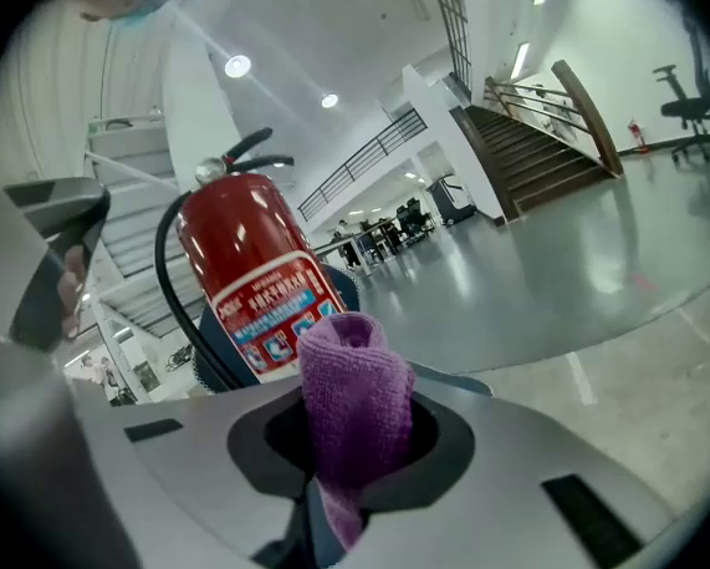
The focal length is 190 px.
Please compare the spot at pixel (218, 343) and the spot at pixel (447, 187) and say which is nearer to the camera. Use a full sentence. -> Between the spot at pixel (218, 343) and the spot at pixel (447, 187), the one more in the foreground is the spot at pixel (218, 343).
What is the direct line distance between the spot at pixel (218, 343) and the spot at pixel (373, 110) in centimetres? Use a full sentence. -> The actual distance between the spot at pixel (218, 343) and the spot at pixel (373, 110) is close to 660 centimeters.
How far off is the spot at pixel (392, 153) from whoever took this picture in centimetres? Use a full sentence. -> The picture puts the spot at pixel (392, 153) at a depth of 442 centimeters.
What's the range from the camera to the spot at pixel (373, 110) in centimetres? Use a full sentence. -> The z-distance from the camera to the spot at pixel (373, 110) is 427 centimeters.
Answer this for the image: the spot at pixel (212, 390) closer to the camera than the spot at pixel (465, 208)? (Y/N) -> Y
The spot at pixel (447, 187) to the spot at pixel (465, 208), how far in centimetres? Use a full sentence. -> The spot at pixel (447, 187) and the spot at pixel (465, 208) sit about 53 centimeters from each other.
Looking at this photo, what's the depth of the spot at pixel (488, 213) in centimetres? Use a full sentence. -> Measured from the camera, the spot at pixel (488, 213) is 195 centimeters away.
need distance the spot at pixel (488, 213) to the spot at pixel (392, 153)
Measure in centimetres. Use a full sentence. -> The distance from the spot at pixel (488, 213) to the spot at pixel (392, 153) is 371 centimeters.
